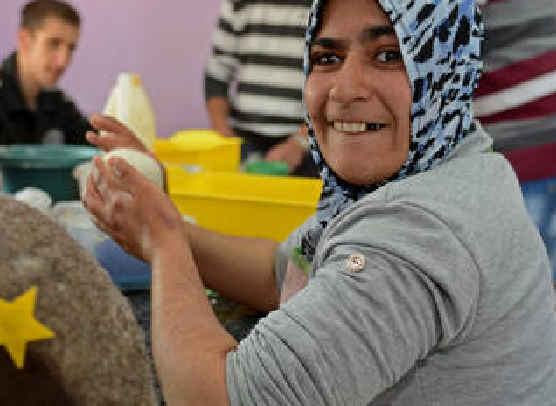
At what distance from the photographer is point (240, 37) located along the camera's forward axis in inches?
135

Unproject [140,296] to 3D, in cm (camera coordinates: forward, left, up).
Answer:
(127, 22, -15)

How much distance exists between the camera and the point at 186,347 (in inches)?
32.7

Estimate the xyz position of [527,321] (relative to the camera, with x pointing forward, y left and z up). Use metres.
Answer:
(0.86, -0.25, -0.12)

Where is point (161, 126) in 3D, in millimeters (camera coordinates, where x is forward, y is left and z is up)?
(4111, 588, 382)

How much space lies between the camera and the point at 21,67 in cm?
304

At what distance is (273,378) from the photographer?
77 cm

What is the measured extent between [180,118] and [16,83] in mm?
1153

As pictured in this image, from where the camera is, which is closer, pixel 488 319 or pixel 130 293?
pixel 488 319

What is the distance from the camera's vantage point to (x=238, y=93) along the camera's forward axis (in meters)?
3.42

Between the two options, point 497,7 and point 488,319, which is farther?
point 497,7

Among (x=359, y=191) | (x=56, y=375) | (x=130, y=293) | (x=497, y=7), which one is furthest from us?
(x=497, y=7)

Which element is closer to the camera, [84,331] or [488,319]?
[84,331]

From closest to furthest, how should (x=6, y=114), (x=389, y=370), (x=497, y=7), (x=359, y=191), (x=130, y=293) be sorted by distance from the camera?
(x=389, y=370) → (x=359, y=191) → (x=130, y=293) → (x=497, y=7) → (x=6, y=114)

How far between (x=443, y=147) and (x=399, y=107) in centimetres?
7

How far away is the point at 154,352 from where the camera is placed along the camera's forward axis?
2.82ft

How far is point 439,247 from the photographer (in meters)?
0.79

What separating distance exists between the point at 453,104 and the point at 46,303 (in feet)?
1.92

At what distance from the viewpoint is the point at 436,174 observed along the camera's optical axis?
0.88m

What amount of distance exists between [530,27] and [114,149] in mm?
1249

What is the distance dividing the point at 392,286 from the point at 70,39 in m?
2.53

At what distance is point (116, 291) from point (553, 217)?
1.88 metres

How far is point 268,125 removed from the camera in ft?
11.0
